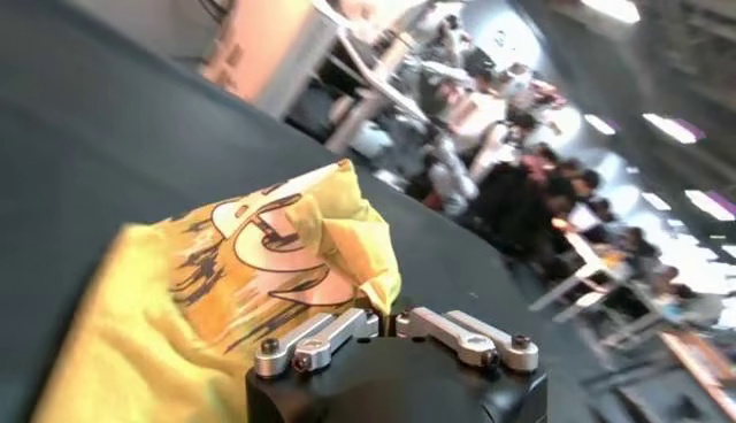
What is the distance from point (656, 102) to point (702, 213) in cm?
167.1

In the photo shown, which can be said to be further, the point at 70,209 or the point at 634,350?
the point at 634,350

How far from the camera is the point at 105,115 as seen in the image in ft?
1.140

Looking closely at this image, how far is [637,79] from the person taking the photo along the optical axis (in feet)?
18.157

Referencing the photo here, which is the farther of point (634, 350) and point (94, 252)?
point (634, 350)

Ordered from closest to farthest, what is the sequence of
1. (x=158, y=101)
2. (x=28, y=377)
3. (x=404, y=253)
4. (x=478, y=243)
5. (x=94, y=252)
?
(x=28, y=377) → (x=94, y=252) → (x=158, y=101) → (x=404, y=253) → (x=478, y=243)

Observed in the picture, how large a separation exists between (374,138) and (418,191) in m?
0.743

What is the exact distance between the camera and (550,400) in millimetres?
603

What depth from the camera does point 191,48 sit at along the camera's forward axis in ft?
8.199

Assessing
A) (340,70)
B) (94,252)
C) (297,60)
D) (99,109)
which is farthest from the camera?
(340,70)

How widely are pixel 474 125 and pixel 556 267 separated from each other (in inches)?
93.63

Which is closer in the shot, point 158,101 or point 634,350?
point 158,101

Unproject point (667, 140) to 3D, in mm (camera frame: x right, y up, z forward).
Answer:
(4170, 1000, 5212)

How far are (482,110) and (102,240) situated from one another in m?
2.124

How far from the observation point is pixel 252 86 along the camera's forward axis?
123.7 cm

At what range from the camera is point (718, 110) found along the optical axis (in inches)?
191.72

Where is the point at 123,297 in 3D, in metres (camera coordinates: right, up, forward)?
(-0.151, -0.052, 0.231)

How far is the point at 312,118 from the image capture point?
3.015m

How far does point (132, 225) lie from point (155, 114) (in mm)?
170

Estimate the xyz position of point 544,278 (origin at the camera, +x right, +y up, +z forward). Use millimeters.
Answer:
(1831, -687, 3911)

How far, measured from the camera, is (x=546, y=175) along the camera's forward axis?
3412mm

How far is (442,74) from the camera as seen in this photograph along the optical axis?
2822 millimetres

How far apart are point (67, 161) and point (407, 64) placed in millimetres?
2728
